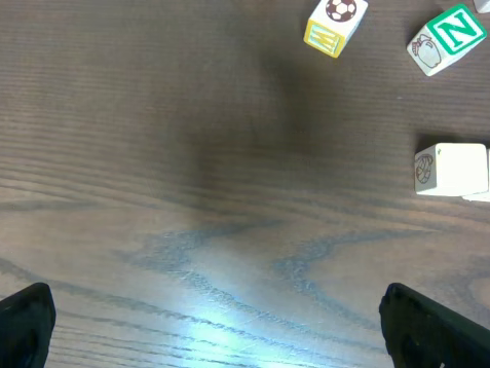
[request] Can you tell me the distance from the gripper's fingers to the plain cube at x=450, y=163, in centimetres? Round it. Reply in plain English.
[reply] My estimate: 19 centimetres.
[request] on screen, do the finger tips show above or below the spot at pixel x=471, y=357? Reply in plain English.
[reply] The finger tips appear above the spot at pixel x=471, y=357 in the photo.
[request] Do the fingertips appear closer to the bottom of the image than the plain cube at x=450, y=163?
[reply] Yes.
